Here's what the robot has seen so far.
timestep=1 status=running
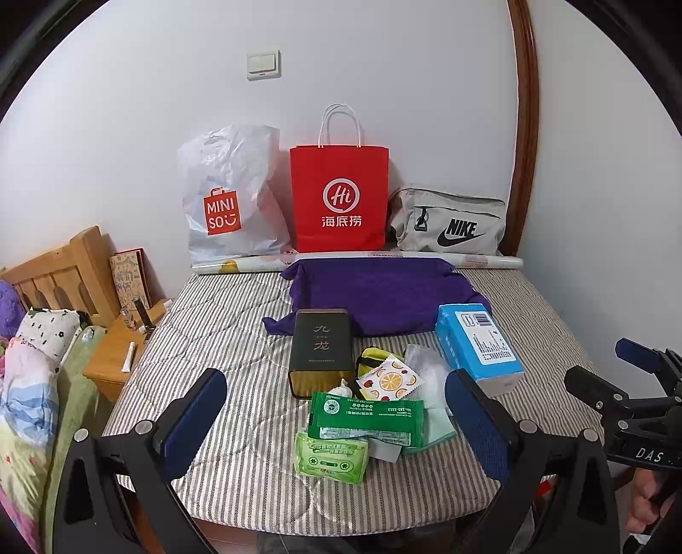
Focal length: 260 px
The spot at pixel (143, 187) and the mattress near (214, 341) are 594 mm apart.
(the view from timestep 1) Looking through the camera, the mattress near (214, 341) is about 414 mm away.
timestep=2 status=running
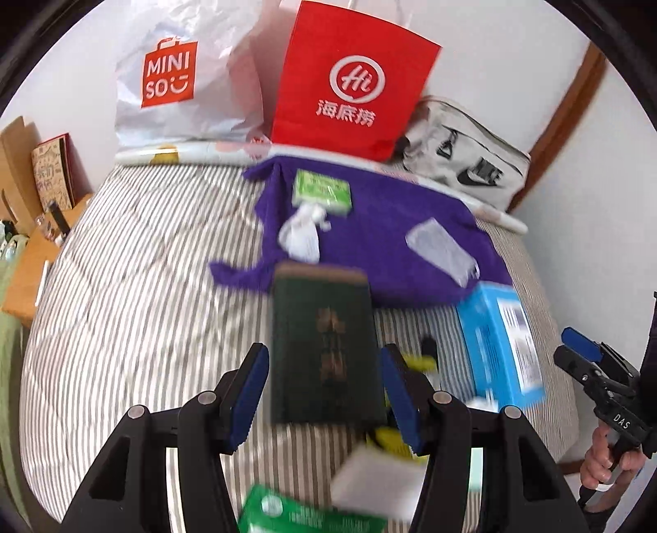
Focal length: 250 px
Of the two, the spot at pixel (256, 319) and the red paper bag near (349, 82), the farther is the red paper bag near (349, 82).
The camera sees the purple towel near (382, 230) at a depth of 333 mm.
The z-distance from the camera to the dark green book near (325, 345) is 165 mm.
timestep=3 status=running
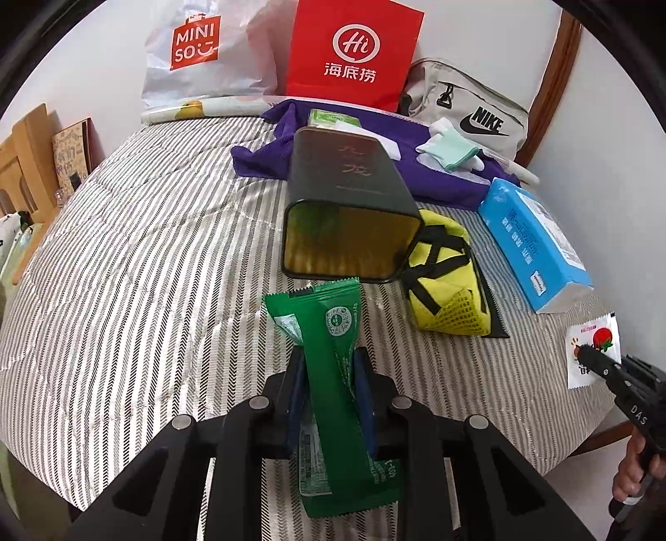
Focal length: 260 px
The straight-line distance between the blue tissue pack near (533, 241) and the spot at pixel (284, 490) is 285 mm.
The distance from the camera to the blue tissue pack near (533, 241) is 191 mm.
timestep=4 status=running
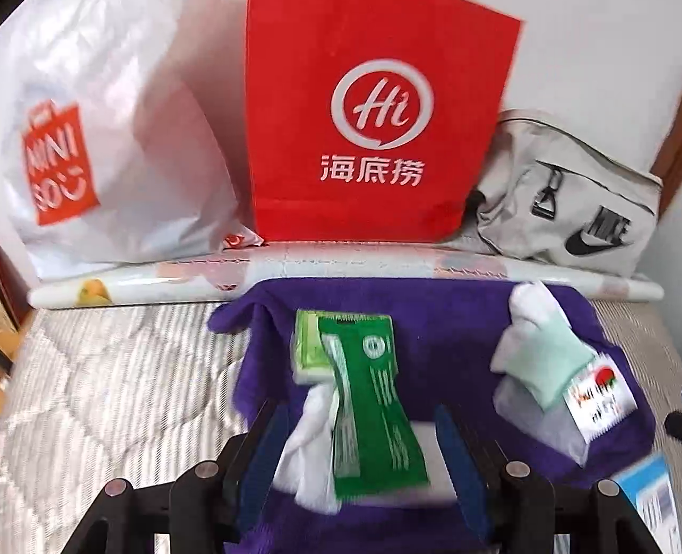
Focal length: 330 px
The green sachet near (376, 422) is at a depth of 177 mm.
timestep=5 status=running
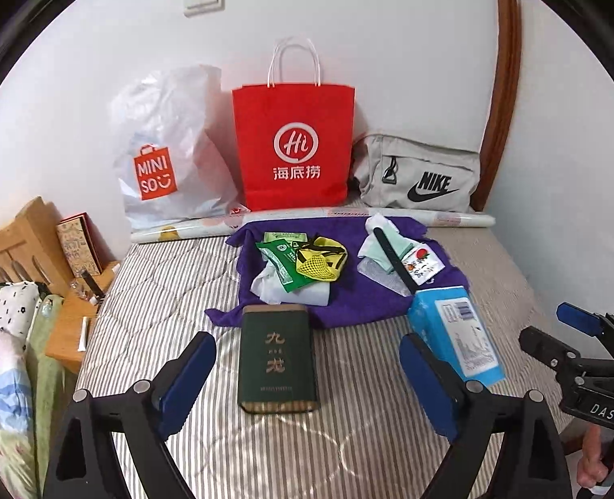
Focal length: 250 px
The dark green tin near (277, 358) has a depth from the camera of 234 mm.
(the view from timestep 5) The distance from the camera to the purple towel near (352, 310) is 317 mm.
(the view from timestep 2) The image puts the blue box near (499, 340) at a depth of 221 mm.
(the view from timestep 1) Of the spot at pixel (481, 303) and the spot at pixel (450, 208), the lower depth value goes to the spot at pixel (481, 303).
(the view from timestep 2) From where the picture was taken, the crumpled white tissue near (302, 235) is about 259 mm away.
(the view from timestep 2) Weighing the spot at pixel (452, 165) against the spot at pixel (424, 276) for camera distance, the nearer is the spot at pixel (424, 276).
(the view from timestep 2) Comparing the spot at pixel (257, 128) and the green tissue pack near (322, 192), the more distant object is the spot at pixel (257, 128).
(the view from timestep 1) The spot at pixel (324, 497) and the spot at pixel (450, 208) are 660 mm apart.
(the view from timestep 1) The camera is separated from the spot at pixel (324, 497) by 221 mm.
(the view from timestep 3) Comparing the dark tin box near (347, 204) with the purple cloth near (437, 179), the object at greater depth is the purple cloth.
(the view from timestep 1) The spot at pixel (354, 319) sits 411 mm from the camera.
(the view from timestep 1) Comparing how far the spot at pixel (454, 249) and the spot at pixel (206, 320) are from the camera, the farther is the spot at pixel (454, 249).
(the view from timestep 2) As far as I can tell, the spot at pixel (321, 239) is 292 mm from the camera.
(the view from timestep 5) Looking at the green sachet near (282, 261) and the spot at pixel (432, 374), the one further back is the green sachet near (282, 261).
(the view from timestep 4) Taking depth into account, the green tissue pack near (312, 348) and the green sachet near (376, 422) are 71 mm apart.
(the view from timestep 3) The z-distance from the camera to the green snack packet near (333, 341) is 121 mm.
